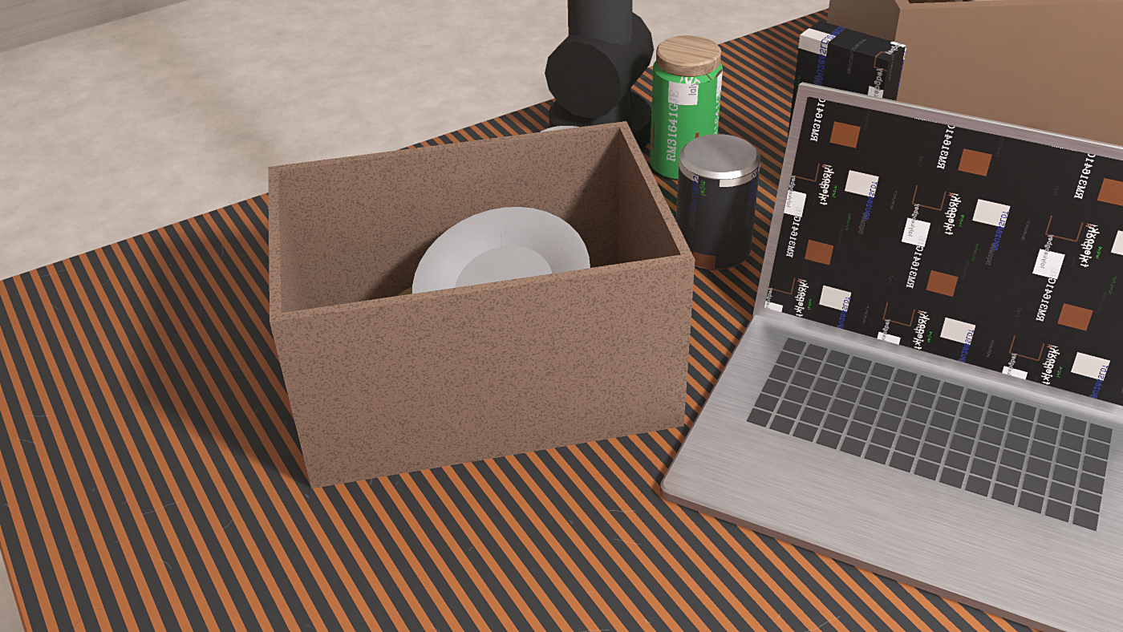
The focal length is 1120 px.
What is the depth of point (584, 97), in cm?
117.8
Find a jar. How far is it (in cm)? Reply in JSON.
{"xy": [683, 98], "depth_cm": 111.7}
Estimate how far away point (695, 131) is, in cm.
114.1
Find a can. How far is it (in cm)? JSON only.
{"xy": [718, 199], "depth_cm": 101.0}
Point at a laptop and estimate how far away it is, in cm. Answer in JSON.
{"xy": [933, 362], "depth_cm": 94.2}
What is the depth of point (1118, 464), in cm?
85.2
